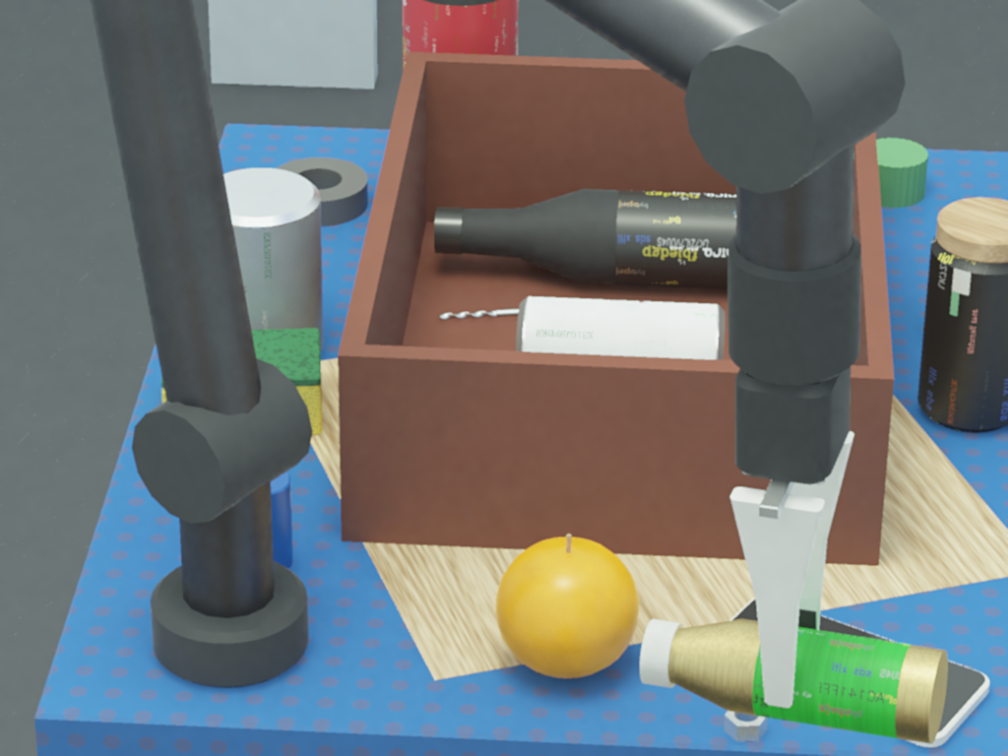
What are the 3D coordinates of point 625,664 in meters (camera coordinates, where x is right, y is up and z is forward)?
(0.064, -0.152, 1.683)

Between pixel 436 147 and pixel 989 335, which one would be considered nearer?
pixel 989 335

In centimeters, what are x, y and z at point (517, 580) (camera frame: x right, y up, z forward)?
(0.7, -10.5, 164.6)

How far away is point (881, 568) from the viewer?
176.5cm

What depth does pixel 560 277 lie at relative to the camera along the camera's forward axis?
80.71 inches

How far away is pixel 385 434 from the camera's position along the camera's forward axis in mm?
1746

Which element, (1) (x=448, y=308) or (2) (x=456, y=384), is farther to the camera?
(1) (x=448, y=308)

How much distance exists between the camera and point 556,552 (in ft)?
5.41

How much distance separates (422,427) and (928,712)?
42.3cm

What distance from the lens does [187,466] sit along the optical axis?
1601 mm

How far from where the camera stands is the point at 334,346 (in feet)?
6.48

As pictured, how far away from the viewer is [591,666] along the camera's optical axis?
1647mm

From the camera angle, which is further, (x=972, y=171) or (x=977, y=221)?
(x=972, y=171)

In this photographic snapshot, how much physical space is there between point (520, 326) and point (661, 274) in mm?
172

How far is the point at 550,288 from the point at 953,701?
495mm

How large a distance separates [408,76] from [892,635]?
1.764 ft

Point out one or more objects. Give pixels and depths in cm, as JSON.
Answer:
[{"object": "nut", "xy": [744, 726], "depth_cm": 162.1}]

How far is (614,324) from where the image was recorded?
6.127 feet
